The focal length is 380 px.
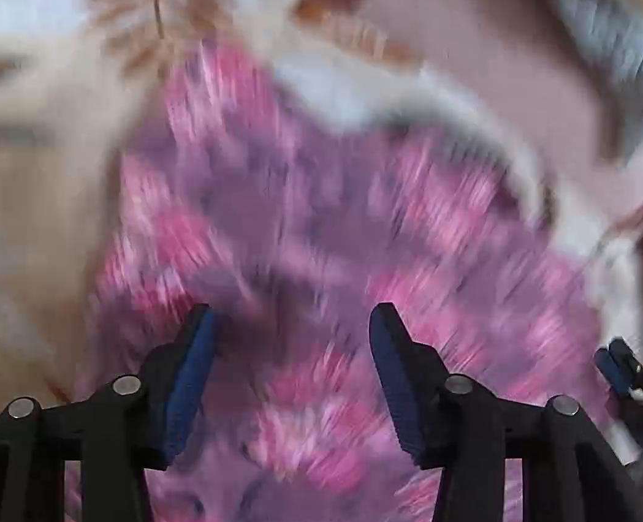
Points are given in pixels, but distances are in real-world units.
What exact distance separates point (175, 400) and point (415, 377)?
0.182ft

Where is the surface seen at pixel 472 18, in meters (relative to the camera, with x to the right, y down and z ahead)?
(0.150, -0.225, 0.285)

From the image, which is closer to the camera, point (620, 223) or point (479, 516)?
point (479, 516)

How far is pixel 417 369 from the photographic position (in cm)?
8.9

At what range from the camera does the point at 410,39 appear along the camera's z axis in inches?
12.29

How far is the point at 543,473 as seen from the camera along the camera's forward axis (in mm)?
59

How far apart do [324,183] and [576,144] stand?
1.434 ft

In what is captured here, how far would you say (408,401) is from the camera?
8.3 cm

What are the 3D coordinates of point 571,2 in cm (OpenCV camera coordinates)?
(21.9, -20.7, 21.0)

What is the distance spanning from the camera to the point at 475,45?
310 mm

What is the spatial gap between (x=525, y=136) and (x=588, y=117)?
9.5 cm

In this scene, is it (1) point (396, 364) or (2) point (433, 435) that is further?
(1) point (396, 364)

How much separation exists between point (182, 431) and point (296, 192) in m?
0.10

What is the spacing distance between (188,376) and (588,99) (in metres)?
0.49

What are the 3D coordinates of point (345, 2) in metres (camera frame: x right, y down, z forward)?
(0.025, -0.231, 0.284)

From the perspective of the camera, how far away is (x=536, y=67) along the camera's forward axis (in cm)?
31.9

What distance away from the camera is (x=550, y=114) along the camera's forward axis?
0.37 meters

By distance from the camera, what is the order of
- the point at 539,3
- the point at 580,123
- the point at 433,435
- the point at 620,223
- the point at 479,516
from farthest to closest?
the point at 620,223
the point at 580,123
the point at 539,3
the point at 433,435
the point at 479,516

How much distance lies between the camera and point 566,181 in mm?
457

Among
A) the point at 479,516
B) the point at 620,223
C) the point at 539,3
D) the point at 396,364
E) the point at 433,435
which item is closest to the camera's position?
the point at 479,516

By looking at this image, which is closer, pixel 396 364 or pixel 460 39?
pixel 396 364

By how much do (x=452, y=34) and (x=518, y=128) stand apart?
0.512ft

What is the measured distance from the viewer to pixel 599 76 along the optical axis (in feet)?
1.01
